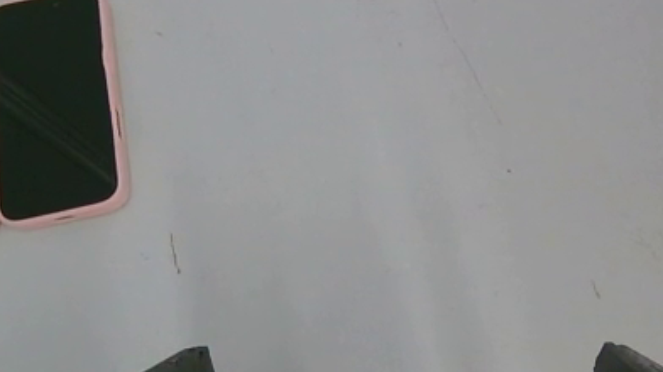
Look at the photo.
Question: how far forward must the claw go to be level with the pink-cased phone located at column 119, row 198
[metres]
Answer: 0.197 m.

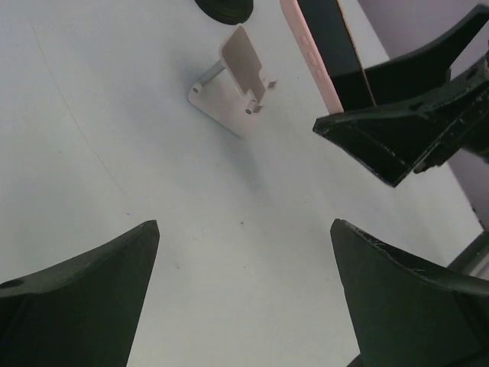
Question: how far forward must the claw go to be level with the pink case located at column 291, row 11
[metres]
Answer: 0.137 m.

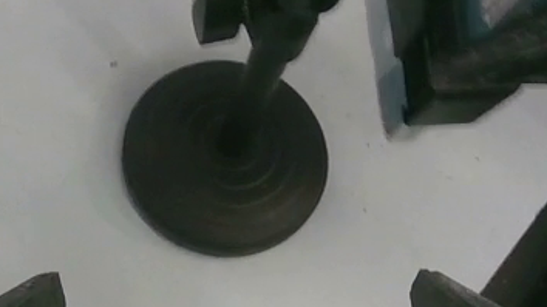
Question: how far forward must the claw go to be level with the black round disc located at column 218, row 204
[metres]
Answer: 0.122 m.

